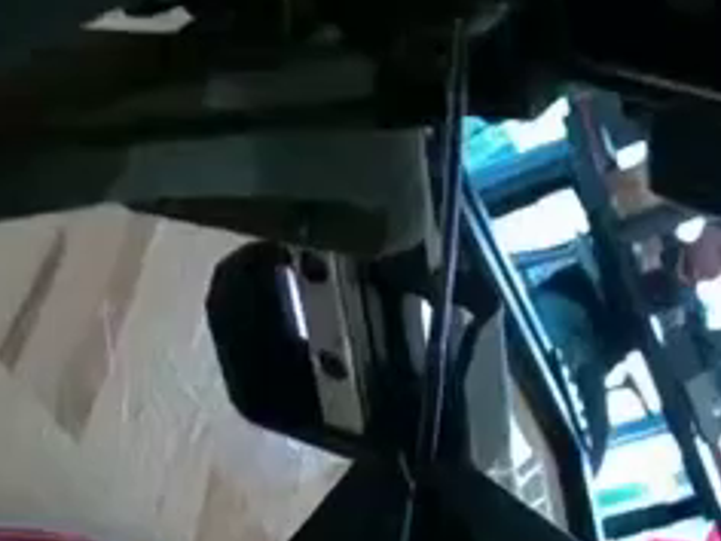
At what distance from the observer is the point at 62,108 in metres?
0.10

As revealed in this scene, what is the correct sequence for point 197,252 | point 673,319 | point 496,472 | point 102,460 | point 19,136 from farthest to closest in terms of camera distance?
point 673,319, point 197,252, point 102,460, point 496,472, point 19,136

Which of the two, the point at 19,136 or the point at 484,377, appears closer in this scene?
the point at 19,136

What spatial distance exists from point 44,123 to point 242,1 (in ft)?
0.12

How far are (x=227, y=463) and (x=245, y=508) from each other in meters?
0.01

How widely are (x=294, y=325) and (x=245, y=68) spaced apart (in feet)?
0.26

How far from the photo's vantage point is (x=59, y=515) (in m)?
0.19

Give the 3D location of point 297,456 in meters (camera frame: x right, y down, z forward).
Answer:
(-0.020, 0.059, 0.312)

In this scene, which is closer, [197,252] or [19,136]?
[19,136]

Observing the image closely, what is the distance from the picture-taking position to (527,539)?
0.262ft

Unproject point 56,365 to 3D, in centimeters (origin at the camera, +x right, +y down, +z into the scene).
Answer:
(-6.6, 2.1, 21.2)

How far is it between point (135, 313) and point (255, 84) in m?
0.14

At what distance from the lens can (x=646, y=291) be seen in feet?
7.72

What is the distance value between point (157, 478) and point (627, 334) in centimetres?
231.2

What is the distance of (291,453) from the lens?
30.8 cm

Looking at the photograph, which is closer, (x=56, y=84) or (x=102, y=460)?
(x=56, y=84)

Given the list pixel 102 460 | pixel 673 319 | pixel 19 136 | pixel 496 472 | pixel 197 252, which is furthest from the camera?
pixel 673 319

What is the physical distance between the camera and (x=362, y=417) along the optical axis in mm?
178

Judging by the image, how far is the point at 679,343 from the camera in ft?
8.11

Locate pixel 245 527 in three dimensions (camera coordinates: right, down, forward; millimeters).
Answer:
(-31, 69, 263)

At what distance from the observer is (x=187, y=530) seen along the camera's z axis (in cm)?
23.6

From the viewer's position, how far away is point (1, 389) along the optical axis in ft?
0.63

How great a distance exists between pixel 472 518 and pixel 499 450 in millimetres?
94
